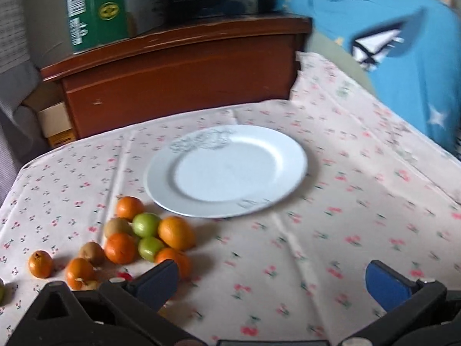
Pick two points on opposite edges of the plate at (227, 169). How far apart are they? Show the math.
Actual size ≈ 20.8 cm
Opposite edges: (143, 179), (308, 164)
Size in the image = sqrt((308 - 143)^2 + (179 - 164)^2) = 166 px
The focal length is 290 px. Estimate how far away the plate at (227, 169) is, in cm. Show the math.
Depth = focal length * actual size / size in the image = 290 * 20.8 / 166 = 36.3 cm
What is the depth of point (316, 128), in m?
0.445
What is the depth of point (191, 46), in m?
0.417
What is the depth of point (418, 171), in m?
0.281
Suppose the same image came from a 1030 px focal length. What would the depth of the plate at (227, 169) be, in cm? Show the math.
Depth = focal length * actual size / size in the image = 1030 * 20.8 / 166 = 129.1 cm
